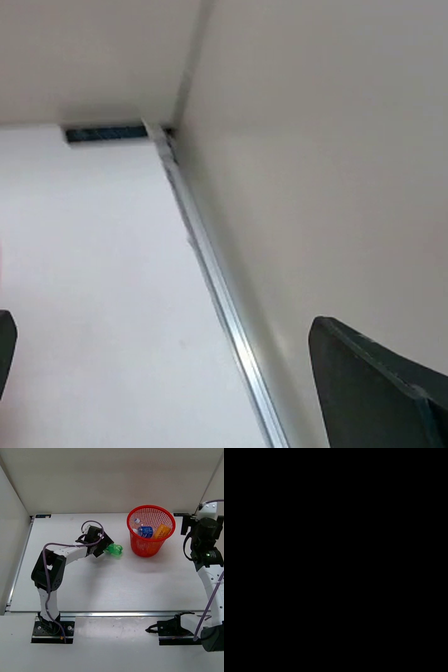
**Question:** Relative to my gripper, is the metal rail at <244, 356> on the left or the right?
**Answer:** right

**Question:** Where along the depth axis is the metal rail at <244, 356>, counting from the camera in m? Leave out the unit.
**Answer:** 0.533

